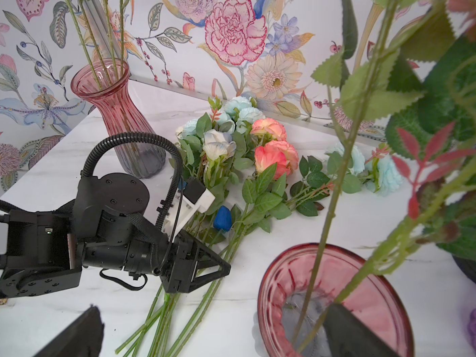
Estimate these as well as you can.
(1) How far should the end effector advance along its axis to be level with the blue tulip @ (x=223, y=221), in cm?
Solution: roughly 28.2cm
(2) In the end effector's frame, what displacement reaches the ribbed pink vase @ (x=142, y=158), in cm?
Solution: left by 15.7cm, down by 6.7cm and forward by 41.2cm
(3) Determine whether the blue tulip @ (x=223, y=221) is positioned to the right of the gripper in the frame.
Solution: yep
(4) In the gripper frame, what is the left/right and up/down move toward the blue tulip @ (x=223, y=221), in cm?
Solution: right by 1.7cm and down by 13.5cm
